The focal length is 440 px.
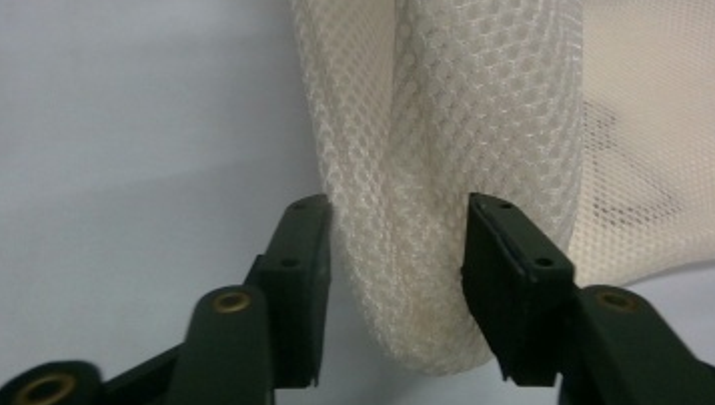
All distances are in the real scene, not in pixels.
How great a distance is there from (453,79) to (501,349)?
0.238 ft

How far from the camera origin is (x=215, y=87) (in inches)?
7.43

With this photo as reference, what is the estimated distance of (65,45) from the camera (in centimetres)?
17.9

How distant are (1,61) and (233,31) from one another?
0.092 meters

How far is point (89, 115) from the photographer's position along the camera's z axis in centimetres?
17.0

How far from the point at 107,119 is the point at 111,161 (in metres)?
0.019

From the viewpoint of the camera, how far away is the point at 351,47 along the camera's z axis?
143 mm

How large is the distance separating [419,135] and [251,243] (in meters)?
0.078

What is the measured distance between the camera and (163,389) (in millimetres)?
64

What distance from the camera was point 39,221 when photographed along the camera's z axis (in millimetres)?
151

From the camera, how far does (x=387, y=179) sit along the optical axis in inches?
4.97

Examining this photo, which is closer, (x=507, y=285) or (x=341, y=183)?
(x=507, y=285)

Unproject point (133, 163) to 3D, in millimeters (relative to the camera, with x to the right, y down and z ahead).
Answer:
(-87, -15, 167)

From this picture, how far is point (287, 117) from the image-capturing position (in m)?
0.192

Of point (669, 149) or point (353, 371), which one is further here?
point (669, 149)

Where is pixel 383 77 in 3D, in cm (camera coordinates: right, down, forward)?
(0.9, -4.2, 14.5)

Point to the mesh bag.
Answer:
(453, 163)

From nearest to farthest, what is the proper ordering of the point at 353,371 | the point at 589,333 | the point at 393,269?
the point at 589,333 < the point at 393,269 < the point at 353,371
